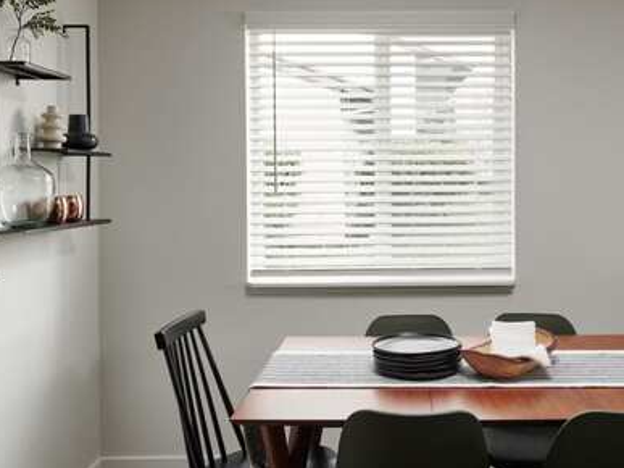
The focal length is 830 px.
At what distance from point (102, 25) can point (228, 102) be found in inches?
25.8

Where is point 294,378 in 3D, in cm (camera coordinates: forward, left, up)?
(263, 6, -46)

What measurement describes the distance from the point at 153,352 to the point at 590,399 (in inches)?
88.3

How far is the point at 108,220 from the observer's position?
142 inches

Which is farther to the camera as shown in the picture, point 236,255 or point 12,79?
point 236,255

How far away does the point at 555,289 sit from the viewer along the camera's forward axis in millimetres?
3799

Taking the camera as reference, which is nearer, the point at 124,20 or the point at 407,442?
the point at 407,442

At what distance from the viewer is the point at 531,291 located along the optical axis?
381 centimetres

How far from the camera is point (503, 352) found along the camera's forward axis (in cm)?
265

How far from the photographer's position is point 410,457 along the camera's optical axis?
1.99 m

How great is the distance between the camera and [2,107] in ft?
9.84

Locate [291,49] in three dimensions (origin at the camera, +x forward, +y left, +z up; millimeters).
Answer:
(3897, 92, 847)

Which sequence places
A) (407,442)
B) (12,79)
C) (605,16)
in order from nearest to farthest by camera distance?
1. (407,442)
2. (12,79)
3. (605,16)

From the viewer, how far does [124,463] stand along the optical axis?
3.97m

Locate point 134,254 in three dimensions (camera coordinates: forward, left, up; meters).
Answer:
(3.94, 0.81, -0.10)

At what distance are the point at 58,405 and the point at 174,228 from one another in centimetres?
94

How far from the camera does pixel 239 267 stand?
12.9ft

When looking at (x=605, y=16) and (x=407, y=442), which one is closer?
(x=407, y=442)

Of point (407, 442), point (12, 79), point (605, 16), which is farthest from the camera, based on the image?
point (605, 16)

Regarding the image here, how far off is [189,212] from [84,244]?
480 mm

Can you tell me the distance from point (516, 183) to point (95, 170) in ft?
6.31

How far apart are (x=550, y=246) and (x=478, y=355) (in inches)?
55.0

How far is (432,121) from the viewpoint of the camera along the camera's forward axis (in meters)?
3.87
